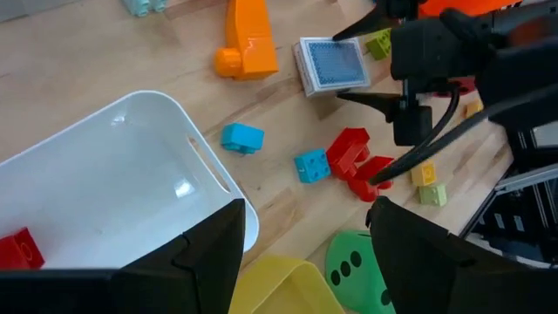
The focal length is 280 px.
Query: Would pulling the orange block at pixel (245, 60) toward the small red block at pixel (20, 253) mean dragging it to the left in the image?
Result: yes
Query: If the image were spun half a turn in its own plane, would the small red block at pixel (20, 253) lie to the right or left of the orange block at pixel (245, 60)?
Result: right
